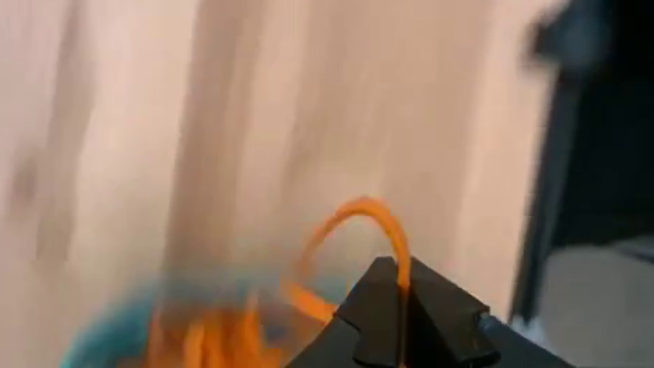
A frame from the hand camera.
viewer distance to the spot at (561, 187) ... 251 mm
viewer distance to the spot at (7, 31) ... 172 mm
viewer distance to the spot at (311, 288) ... 212 mm
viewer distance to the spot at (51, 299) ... 181 mm
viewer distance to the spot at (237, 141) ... 198 mm
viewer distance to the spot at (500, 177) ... 239 mm
